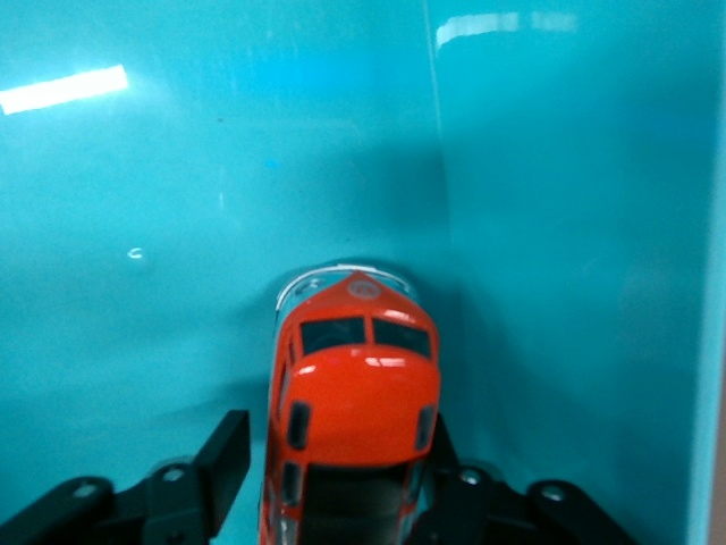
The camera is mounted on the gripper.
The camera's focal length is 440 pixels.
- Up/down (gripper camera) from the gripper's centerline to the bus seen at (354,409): Up.
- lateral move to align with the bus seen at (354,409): Right 0.8 cm.
